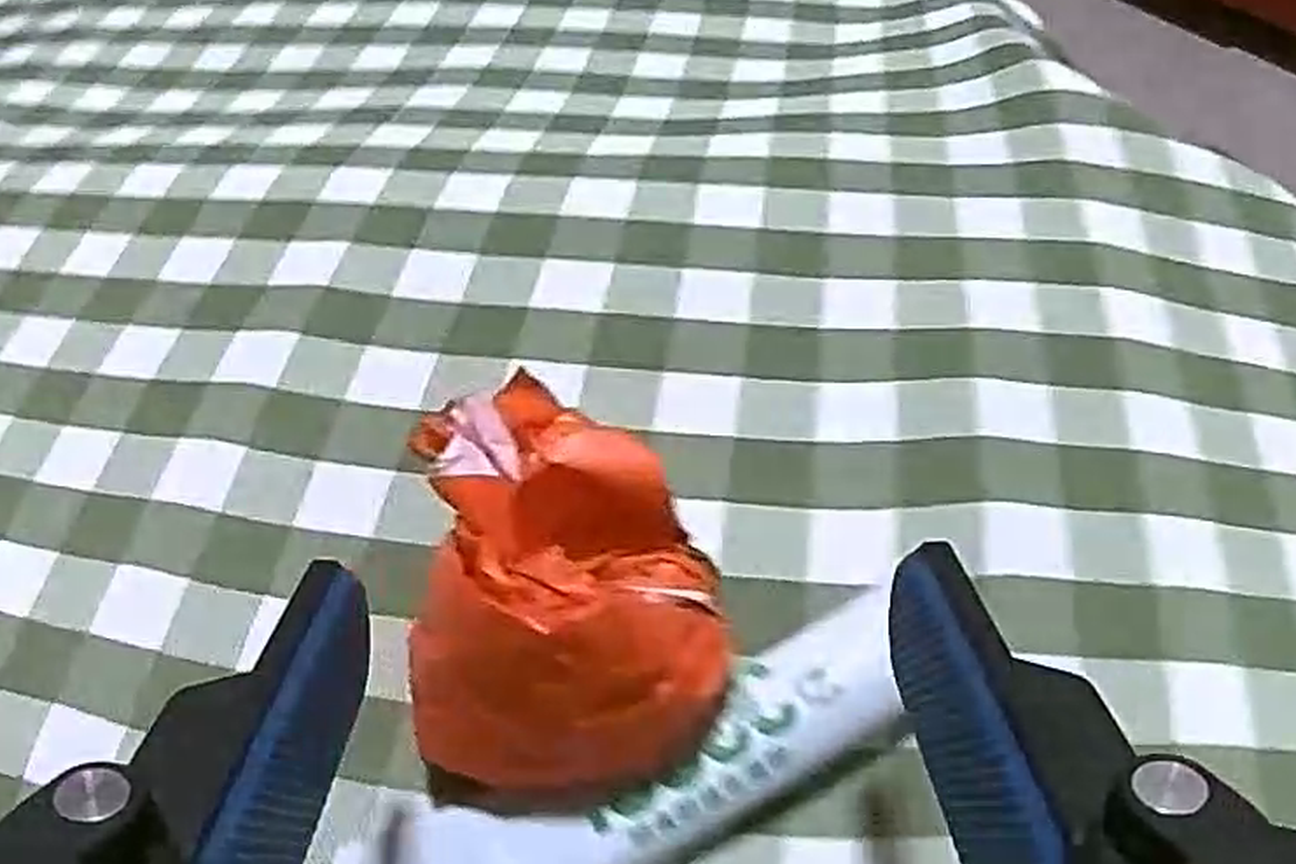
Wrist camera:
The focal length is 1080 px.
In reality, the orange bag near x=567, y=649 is 36 millimeters wide.
